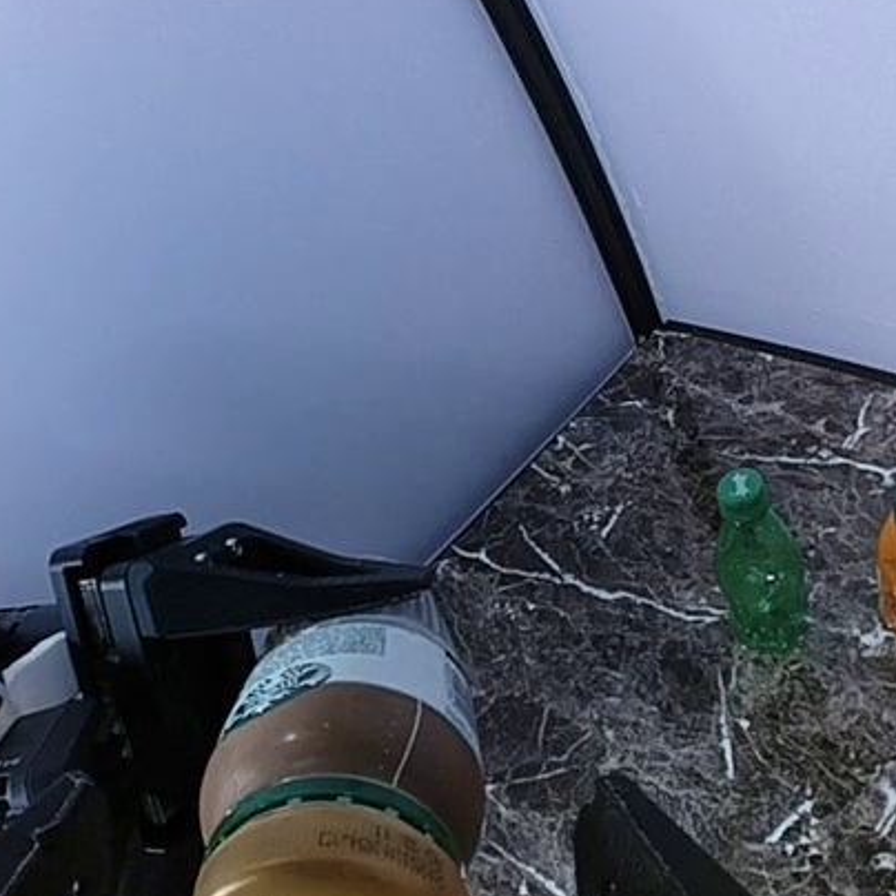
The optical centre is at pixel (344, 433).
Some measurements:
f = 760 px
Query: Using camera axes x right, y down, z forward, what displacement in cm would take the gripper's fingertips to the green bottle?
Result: (26.1, 3.3, 32.9)
